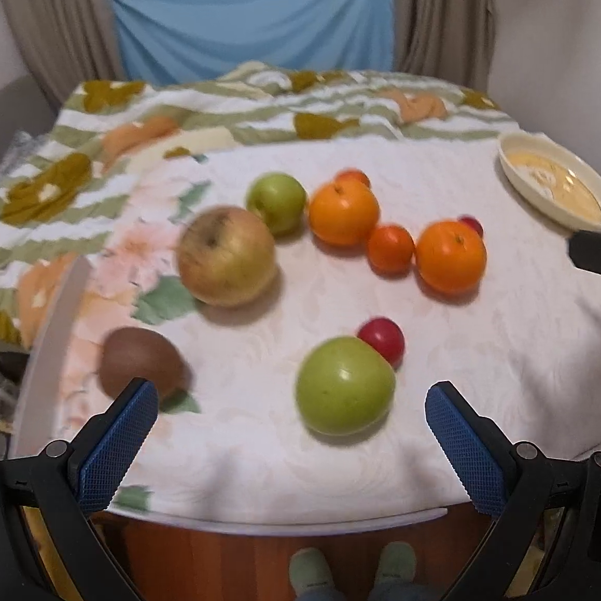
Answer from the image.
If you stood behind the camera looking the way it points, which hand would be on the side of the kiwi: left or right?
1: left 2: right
1
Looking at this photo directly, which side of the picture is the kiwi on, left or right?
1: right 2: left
2
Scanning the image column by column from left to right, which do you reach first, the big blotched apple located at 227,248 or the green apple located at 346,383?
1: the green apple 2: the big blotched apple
2
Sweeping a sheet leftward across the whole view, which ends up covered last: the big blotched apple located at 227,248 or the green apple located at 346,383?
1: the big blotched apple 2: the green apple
1
